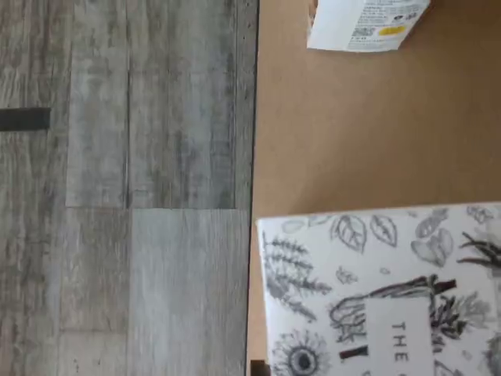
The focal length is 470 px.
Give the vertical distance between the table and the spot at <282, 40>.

0 mm.

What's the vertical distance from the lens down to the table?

301 mm.

